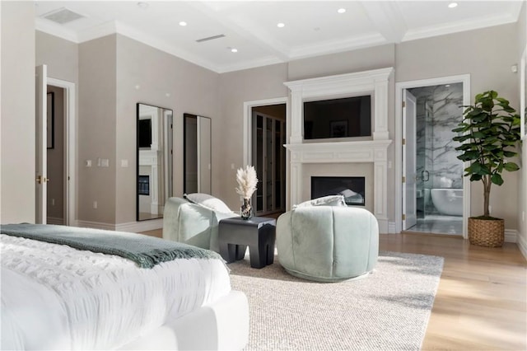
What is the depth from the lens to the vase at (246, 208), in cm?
344.7
